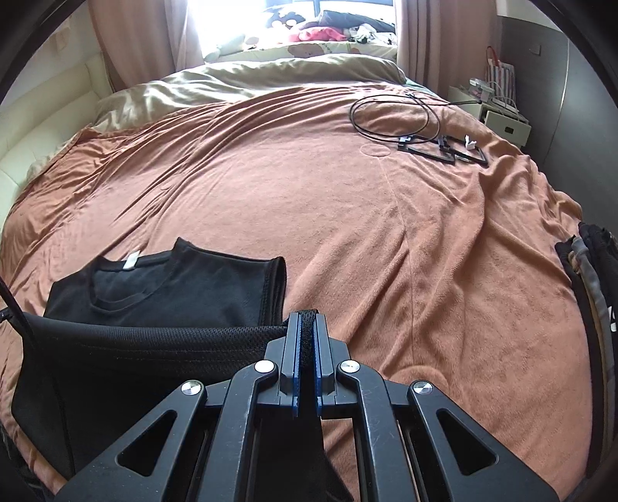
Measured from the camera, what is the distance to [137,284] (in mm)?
254

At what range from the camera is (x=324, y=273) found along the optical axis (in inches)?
10.00

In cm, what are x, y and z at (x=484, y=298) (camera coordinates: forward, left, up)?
(22.1, -20.5, -4.1)

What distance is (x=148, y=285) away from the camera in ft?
0.823

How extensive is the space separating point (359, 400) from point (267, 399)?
0.098ft

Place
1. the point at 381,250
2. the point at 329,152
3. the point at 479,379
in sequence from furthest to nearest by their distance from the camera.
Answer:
the point at 329,152, the point at 381,250, the point at 479,379

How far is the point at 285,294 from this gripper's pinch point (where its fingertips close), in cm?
11.4

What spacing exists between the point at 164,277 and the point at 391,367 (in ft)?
0.862

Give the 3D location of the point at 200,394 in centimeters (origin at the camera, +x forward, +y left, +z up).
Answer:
(6.4, 3.4, -4.2)

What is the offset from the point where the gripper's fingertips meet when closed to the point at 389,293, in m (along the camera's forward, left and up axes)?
(0.100, -0.081, 0.007)

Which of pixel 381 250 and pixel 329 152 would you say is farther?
pixel 329 152

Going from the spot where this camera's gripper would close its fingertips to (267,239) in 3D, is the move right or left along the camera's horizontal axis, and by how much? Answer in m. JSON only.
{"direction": "left", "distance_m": 0.047}

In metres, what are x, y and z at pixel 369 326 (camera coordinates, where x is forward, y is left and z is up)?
(0.214, -0.058, -0.058)

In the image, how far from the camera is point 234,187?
362 mm

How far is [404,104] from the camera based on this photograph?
0.482m

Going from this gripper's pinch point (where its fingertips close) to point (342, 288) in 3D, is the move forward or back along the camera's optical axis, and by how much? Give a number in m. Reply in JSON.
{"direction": "forward", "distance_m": 0.114}

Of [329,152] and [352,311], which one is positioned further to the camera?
[329,152]

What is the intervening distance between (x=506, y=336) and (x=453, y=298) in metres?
0.083

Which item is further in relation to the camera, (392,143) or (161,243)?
(392,143)

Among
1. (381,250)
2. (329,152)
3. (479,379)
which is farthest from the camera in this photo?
(329,152)

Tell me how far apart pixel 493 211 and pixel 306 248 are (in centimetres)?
30.9

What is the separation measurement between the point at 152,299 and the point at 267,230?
164 millimetres

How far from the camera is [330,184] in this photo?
1.129ft

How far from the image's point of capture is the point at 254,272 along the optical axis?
248mm

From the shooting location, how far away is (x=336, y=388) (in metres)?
0.076

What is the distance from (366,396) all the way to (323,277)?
0.188m

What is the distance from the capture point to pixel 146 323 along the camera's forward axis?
0.698 feet
